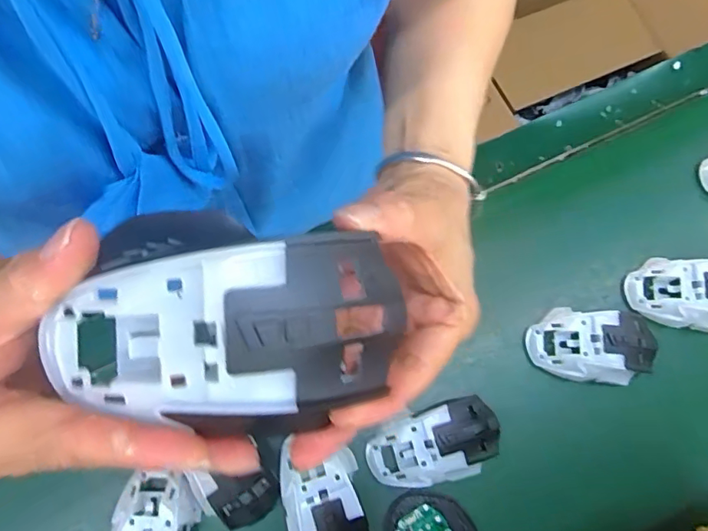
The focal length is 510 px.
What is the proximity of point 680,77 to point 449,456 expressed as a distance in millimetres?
503

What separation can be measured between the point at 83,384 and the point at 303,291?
0.252 ft

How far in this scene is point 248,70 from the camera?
0.182 meters

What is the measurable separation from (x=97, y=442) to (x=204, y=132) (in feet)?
0.397

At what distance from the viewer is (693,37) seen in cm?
94.6

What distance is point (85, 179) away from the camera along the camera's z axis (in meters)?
0.197

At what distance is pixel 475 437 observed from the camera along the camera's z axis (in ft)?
1.455

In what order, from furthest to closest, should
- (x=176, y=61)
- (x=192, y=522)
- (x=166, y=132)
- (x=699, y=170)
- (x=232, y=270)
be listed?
(x=699, y=170) → (x=192, y=522) → (x=166, y=132) → (x=176, y=61) → (x=232, y=270)

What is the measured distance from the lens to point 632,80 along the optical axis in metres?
0.584

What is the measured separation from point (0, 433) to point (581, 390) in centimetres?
50.5

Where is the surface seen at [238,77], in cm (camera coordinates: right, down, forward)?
(-4.2, -6.8, 18.5)

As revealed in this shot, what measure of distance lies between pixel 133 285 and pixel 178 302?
0.014m

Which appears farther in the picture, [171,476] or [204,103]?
[171,476]

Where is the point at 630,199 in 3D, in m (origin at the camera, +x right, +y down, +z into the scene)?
(0.299, -0.071, 0.556)

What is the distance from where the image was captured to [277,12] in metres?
0.166

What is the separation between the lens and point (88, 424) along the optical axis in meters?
0.152

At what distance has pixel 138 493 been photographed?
1.373 ft

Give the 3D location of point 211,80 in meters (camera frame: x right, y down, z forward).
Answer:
(-0.052, -0.068, 0.186)

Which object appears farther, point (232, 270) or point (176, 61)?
point (176, 61)

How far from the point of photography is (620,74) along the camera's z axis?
1.057 metres

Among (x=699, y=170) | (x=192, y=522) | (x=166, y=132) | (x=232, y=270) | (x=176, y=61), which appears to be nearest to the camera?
(x=232, y=270)

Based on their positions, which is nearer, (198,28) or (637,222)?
(198,28)

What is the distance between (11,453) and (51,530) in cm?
34.8
